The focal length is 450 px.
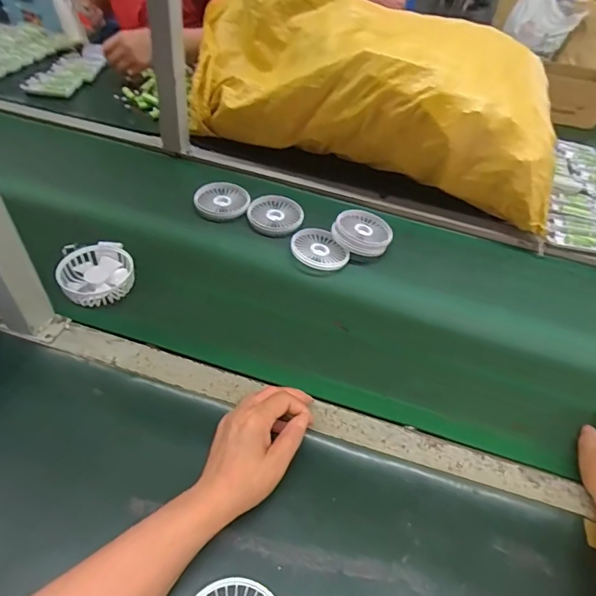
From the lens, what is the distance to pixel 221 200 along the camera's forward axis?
0.722 m

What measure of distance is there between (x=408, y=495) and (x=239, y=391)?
8.00 inches

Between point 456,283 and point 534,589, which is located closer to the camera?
point 534,589

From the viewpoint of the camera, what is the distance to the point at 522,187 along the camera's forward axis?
0.693m

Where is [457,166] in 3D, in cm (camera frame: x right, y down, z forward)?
(25.4, -20.9, 71.0)

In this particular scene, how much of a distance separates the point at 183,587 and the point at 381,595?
0.167 metres

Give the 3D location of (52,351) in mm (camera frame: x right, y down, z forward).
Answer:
(-280, 61, 510)

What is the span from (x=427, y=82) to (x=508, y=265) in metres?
0.310

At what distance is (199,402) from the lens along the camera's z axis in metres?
0.473

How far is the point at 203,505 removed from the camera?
370 mm

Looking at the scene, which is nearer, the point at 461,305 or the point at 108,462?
the point at 108,462

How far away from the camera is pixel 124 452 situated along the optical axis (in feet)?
1.481

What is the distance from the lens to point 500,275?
707 mm

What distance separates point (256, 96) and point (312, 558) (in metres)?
0.696

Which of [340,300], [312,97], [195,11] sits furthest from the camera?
[195,11]

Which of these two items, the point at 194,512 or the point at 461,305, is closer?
the point at 194,512

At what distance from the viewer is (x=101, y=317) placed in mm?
571

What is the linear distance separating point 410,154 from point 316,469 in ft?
1.695

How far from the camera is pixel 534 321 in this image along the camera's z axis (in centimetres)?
68.3

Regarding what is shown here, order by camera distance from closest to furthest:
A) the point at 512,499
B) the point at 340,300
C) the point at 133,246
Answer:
the point at 512,499 < the point at 133,246 < the point at 340,300

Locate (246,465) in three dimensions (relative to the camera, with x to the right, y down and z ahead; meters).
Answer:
(-0.045, 0.146, 0.389)

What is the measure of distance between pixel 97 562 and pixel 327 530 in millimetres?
195

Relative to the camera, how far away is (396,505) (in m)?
0.431
